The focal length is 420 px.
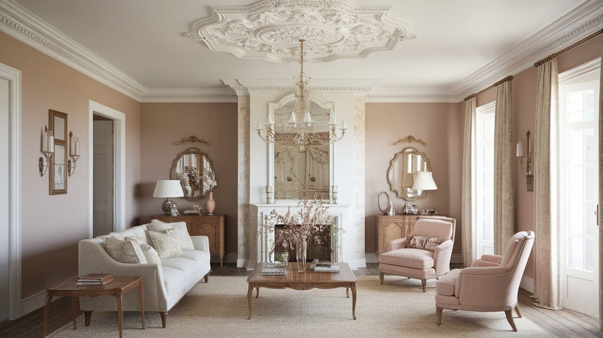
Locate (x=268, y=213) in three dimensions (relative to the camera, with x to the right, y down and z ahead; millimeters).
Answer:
(-555, 757, 7035)

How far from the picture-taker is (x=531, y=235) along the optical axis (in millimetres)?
4242

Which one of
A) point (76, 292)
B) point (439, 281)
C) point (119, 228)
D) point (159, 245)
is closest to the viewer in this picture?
point (76, 292)

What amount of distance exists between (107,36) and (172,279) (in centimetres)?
296

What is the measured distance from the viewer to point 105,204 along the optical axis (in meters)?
7.15

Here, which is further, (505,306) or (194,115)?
(194,115)

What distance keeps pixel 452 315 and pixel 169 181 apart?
4879 millimetres

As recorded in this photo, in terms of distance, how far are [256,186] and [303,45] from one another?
9.12 ft

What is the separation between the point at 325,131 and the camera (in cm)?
724

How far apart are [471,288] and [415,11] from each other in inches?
113

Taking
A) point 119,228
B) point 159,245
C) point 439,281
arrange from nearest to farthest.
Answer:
point 439,281 → point 159,245 → point 119,228

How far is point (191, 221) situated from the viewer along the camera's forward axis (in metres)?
7.38

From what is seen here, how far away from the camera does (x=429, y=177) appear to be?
289 inches

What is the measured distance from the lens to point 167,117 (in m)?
7.99

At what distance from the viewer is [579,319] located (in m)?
4.42

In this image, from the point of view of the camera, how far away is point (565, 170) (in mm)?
5004

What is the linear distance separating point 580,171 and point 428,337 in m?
2.73

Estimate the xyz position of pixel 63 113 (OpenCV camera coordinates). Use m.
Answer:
(-3.00, -0.70, 5.26)

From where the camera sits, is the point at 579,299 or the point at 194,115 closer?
the point at 579,299

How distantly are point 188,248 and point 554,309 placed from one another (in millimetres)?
4635

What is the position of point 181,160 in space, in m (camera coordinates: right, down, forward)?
(-2.28, -0.17, 7.93)

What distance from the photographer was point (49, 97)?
4984mm

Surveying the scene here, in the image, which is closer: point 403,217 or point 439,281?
point 439,281
